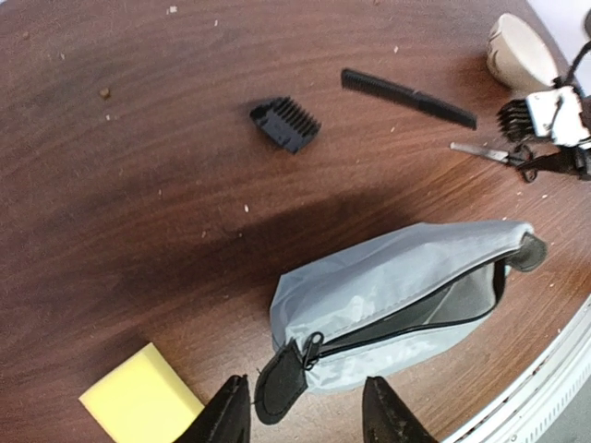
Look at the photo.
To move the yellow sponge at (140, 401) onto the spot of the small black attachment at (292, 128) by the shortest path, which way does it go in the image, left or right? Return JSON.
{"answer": "right"}
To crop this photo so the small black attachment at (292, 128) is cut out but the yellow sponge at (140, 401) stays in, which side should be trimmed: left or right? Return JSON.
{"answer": "right"}
